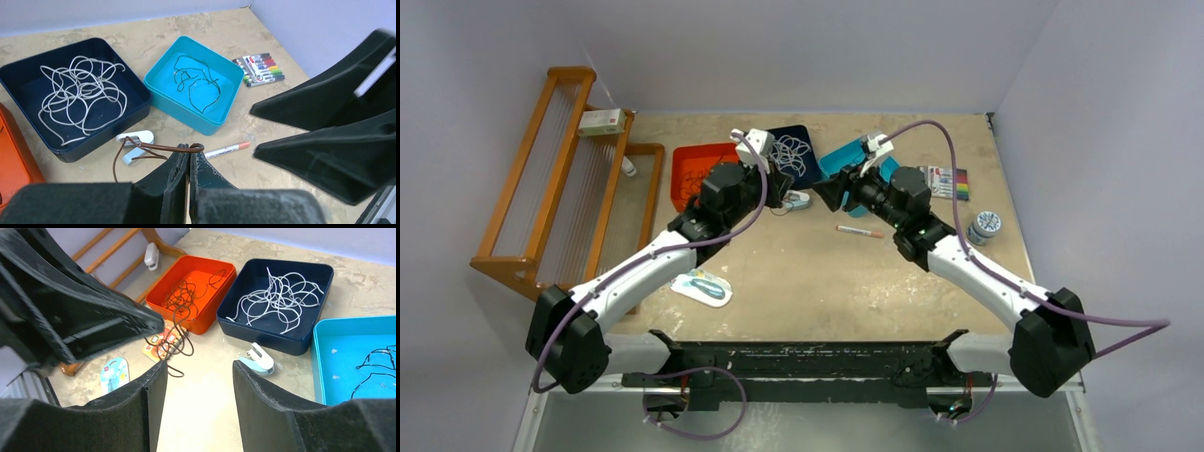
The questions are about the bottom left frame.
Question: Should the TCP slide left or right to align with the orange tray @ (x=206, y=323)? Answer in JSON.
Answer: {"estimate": "right"}

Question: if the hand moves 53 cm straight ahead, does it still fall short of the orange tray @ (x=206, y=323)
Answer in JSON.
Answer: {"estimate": false}

